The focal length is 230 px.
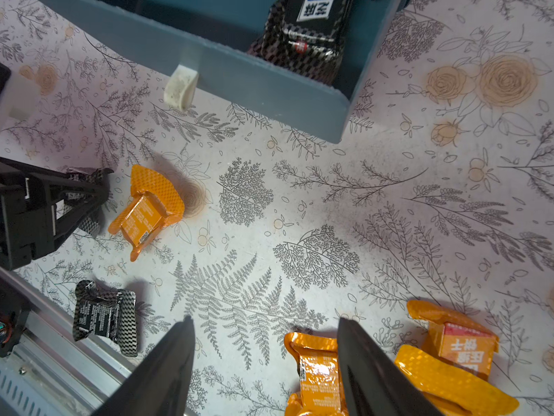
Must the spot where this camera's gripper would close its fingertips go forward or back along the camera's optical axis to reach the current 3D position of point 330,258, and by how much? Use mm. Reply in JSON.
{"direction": "forward", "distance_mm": 119}

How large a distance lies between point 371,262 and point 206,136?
197 mm

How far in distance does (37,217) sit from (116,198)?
0.091 m

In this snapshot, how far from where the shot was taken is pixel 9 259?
0.165 m

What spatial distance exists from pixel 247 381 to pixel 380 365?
7.82 inches

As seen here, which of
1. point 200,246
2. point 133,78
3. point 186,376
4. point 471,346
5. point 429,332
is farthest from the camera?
point 133,78

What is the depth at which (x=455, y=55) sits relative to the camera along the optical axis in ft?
0.662

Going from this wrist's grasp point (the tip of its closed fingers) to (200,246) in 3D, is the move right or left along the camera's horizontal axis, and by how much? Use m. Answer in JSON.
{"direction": "left", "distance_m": 0.074}

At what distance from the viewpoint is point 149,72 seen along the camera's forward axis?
258 millimetres

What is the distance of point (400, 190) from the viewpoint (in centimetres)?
20.6

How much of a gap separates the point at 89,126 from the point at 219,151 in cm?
17.9

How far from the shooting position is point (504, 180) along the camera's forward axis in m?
0.193

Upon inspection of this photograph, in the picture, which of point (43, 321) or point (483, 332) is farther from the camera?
point (43, 321)

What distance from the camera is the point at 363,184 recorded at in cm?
21.2

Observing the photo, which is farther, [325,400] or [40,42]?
[40,42]

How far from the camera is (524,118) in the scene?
19.2 centimetres

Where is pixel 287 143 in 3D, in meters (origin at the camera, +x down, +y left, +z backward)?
(-0.058, -0.009, -0.226)

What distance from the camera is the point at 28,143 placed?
0.290m

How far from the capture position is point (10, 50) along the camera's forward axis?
0.993 feet

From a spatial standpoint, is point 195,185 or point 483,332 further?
point 195,185

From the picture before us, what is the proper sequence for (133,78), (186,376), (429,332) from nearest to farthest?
1. (186,376)
2. (429,332)
3. (133,78)

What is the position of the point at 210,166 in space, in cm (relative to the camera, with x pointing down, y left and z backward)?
(-4.1, 7.1, -24.1)

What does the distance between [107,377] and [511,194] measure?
0.422 meters

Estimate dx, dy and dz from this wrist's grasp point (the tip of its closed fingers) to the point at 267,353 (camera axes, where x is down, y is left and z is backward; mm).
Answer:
(78, 4, -126)

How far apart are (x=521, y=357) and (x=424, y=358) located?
0.075 meters

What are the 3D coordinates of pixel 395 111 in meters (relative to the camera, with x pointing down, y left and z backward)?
(-0.079, -0.103, -0.209)

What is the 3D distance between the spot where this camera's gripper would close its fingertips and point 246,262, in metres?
0.136
